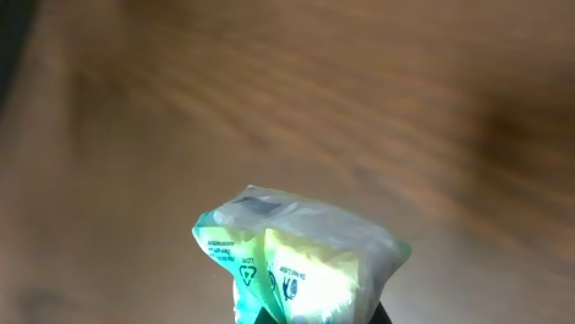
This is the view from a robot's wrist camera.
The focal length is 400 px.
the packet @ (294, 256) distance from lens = 0.08 m.
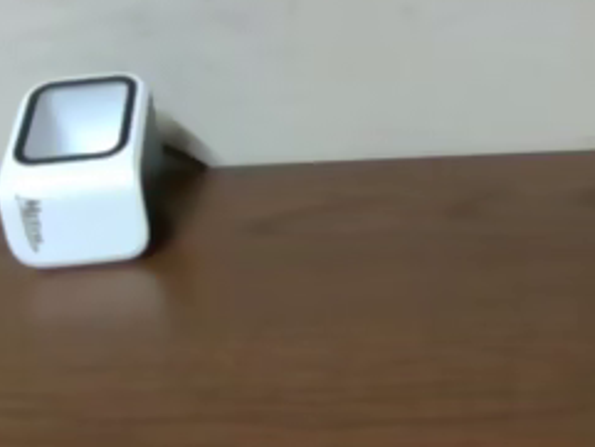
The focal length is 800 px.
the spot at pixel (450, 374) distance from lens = 0.38 m.
